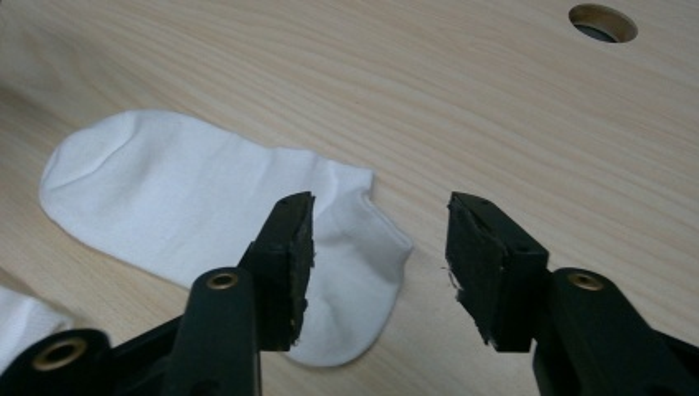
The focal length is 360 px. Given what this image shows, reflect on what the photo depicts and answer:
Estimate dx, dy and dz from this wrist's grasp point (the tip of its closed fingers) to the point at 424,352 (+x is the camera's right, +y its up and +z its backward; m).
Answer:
(0.022, -0.056, -0.033)

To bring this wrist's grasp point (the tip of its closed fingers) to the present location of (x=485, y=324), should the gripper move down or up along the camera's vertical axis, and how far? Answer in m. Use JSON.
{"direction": "down", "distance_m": 0.021}

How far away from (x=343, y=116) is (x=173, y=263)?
11.9 centimetres

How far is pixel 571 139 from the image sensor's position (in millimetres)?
210

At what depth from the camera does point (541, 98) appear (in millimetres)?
227

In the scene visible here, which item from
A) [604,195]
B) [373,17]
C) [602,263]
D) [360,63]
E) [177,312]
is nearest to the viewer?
[177,312]

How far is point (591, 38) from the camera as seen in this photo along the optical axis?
262 millimetres

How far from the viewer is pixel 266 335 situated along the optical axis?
75mm

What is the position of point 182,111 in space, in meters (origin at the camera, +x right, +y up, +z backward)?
(-0.097, 0.050, -0.207)

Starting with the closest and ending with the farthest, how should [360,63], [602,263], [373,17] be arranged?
[602,263] → [360,63] → [373,17]

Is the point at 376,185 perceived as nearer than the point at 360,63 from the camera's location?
Yes

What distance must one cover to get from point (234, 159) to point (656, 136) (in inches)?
9.77

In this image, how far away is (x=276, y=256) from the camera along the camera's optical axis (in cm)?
7.1

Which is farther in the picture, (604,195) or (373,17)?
(373,17)

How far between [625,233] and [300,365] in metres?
0.169

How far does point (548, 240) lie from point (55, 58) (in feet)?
1.008

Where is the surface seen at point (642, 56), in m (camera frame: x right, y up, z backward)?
(0.209, 0.100, -0.253)

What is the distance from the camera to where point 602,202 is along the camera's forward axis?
0.188 meters

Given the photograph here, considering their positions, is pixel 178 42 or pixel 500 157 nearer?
pixel 500 157

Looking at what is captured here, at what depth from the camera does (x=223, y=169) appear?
7.38 inches

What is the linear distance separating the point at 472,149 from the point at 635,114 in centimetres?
11.5

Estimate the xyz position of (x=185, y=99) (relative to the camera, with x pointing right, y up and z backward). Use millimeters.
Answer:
(-97, 58, -211)

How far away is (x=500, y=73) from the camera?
0.237m

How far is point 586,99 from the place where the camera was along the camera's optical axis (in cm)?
22.8

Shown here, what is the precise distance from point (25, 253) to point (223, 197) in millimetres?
88

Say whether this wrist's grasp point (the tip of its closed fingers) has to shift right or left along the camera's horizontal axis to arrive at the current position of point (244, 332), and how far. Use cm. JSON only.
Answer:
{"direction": "left", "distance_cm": 2.5}

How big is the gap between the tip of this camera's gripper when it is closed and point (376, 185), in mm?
76
